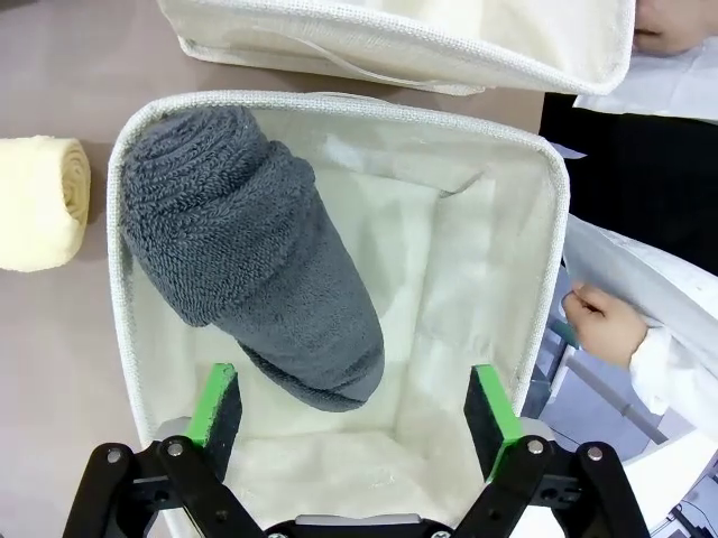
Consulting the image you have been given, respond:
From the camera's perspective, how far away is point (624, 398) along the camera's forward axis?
55.76 inches

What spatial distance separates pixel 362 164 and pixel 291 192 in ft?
0.446

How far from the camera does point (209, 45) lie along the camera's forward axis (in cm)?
20.7

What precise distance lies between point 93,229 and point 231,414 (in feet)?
0.651

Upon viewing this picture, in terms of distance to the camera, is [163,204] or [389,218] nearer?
[163,204]

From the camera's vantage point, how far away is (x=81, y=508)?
2.50 inches

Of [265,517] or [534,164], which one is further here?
[265,517]

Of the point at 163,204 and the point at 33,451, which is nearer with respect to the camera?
the point at 163,204

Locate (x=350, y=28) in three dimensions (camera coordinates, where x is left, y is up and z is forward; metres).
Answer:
(0.003, 0.092, 0.132)

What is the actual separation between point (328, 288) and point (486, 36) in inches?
8.51

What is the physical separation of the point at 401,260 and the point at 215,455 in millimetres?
228

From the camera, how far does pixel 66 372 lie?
0.863 ft

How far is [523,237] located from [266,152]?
167mm

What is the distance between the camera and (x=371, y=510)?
0.908ft

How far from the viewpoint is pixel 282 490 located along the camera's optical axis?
28.5cm

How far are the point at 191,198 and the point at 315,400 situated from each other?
0.157 m

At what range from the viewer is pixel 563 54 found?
18.1 centimetres

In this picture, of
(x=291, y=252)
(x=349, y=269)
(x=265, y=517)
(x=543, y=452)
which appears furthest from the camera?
(x=265, y=517)

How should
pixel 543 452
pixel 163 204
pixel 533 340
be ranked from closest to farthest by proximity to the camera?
pixel 543 452 → pixel 163 204 → pixel 533 340

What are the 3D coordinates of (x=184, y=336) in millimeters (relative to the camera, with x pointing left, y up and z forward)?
(124, -43, 268)

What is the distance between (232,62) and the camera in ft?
0.733

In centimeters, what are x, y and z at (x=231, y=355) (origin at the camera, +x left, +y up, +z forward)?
(9.7, -6.0, 29.4)

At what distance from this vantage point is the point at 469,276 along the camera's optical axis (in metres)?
0.285
